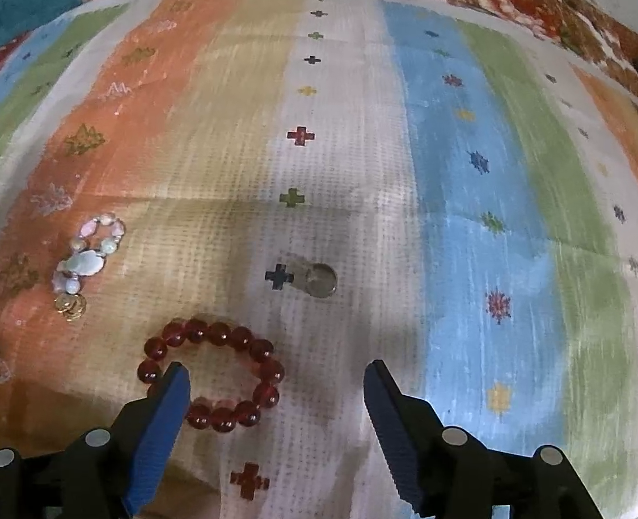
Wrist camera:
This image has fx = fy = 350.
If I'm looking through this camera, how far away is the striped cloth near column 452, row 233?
The image puts the striped cloth near column 452, row 233 at a depth of 221 millimetres.

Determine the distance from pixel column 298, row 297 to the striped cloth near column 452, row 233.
The vector from pixel column 298, row 297 to the striped cloth near column 452, row 233 has a length of 112 millimetres.

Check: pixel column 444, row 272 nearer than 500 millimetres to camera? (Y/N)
Y

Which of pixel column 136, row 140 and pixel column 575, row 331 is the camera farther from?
Between pixel column 136, row 140 and pixel column 575, row 331, the one lying at greater depth is pixel column 136, row 140.

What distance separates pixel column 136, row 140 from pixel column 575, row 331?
Taking depth into account, pixel column 136, row 140 and pixel column 575, row 331 are 367 millimetres apart.

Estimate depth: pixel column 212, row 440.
The z-distance from the camera to pixel column 212, row 440 is 155 millimetres.

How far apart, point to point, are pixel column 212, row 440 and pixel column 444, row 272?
The segment joining pixel column 212, row 440 and pixel column 444, row 272 has a length of 165 millimetres.

